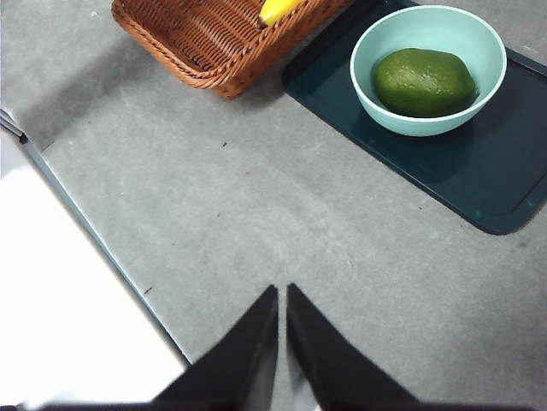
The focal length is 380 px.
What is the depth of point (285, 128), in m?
0.38
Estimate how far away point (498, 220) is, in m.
0.30
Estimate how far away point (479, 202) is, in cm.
31.4
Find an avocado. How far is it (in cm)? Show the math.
Position in the image: (425, 83)
Opposite edges: (373, 83), (473, 83)
Span in the image = 473 - 373 = 100 px
Physical span ≈ 8.0 cm
Distance = focal length * physical span / span in the image = 380 * 8.0 / 100 = 30.4 cm
